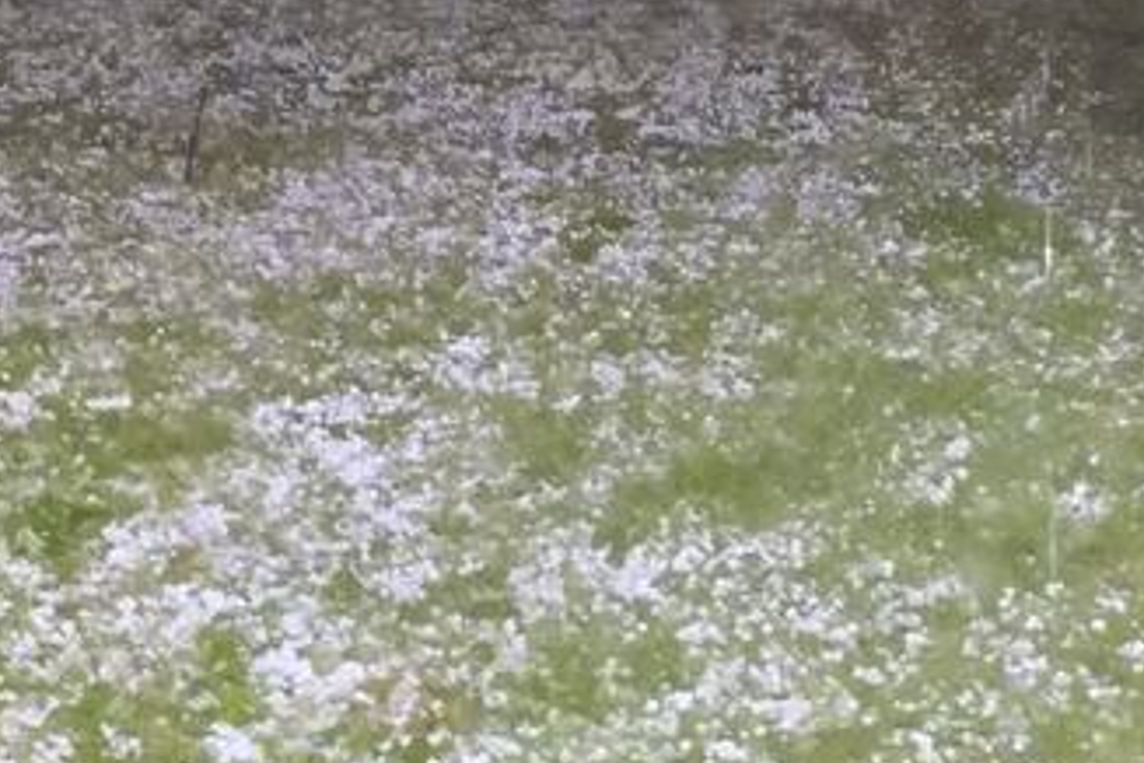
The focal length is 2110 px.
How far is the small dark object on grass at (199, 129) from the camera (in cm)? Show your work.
Edges: (210, 76), (188, 184)
Physical size ≈ 35.1 cm
Size in pixels = √((210 − 188)² + (184 − 76)²) = 110 px
Distance from the camera = focal length × physical size ÷ size in pixels = 2110 × 35.1 ÷ 110 = 673.3 cm
